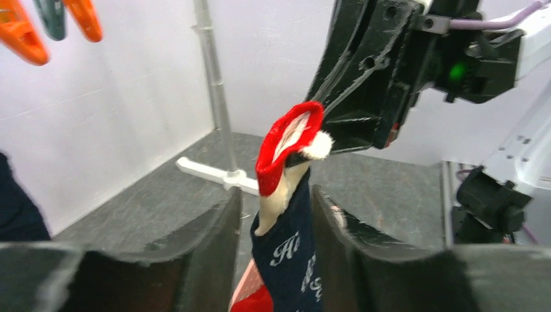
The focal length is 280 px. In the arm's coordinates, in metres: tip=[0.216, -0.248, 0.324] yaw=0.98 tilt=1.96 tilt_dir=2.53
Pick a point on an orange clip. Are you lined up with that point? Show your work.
Orange clip: pixel (19, 38)
Spot straight below the gripper: (276, 191)
Error right in the picture ≈ -0.170 m
Error up in the picture ≈ 0.083 m
Picture right, in the arm's axes = (cos(yaw), sin(yaw)) = (cos(0.98), sin(0.98)) = (0.557, 0.830)
Picture up, in the arm's axes = (-sin(yaw), cos(yaw)) = (-0.830, 0.557)
Move = error right * picture right + error up * picture up = -0.170 * (0.557, 0.830) + 0.083 * (-0.830, 0.557) = (-0.164, -0.095) m
Target = tip + move = (0.216, -0.248) + (-0.164, -0.095) = (0.052, -0.343) m
Distance to move = sqrt((-0.164)^2 + (-0.095)^2) = 0.190 m
Lined up (within 0.02 m)? 0.190 >= 0.02, so no
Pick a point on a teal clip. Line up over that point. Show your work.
Teal clip: pixel (52, 19)
Spot straight below the gripper: (276, 191)
Error right in the picture ≈ -0.198 m
Error up in the picture ≈ 0.159 m
Picture right, in the arm's axes = (cos(yaw), sin(yaw)) = (cos(0.98), sin(0.98)) = (0.557, 0.830)
Picture up, in the arm's axes = (-sin(yaw), cos(yaw)) = (-0.830, 0.557)
Move = error right * picture right + error up * picture up = -0.198 * (0.557, 0.830) + 0.159 * (-0.830, 0.557) = (-0.242, -0.076) m
Target = tip + move = (0.216, -0.248) + (-0.242, -0.076) = (-0.026, -0.324) m
Distance to move = sqrt((-0.242)^2 + (-0.076)^2) = 0.254 m
Already lined up (within 0.02 m)? 0.254 >= 0.02, so no
